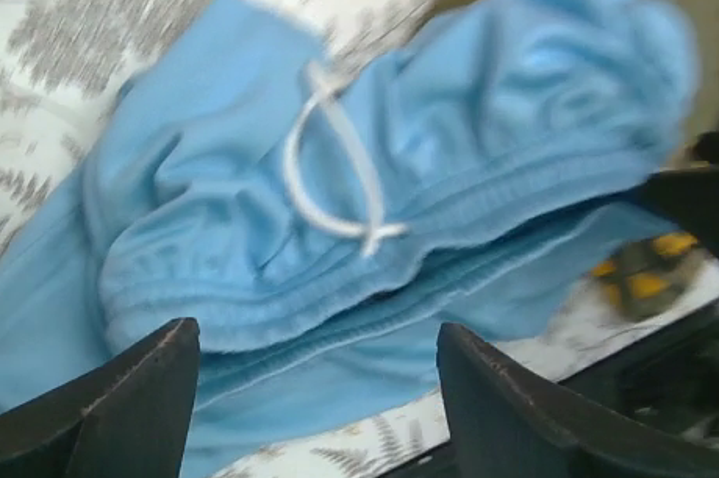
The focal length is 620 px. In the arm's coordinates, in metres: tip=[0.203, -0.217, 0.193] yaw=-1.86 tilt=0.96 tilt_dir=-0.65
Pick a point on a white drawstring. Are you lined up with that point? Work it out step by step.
White drawstring: pixel (371, 230)
Where the gripper would land if lowered vertically: (187, 299)
Gap right in the picture ~ 0.093 m
Gap up in the picture ~ 0.032 m
Picture right, in the arm's axes = (cos(yaw), sin(yaw)) = (cos(-1.86), sin(-1.86)) = (-0.285, -0.958)
Picture up, in the arm's axes = (-sin(yaw), cos(yaw)) = (0.958, -0.285)
Move = gap right * picture right + gap up * picture up = 0.093 * (-0.285, -0.958) + 0.032 * (0.958, -0.285) = (0.004, -0.098) m
New position = tip + move = (0.203, -0.217) + (0.004, -0.098) = (0.207, -0.315) m
Length of the move = sqrt(0.004**2 + (-0.098)**2) = 0.098 m
Lined up (within 0.02 m)? 0.098 >= 0.02, so no
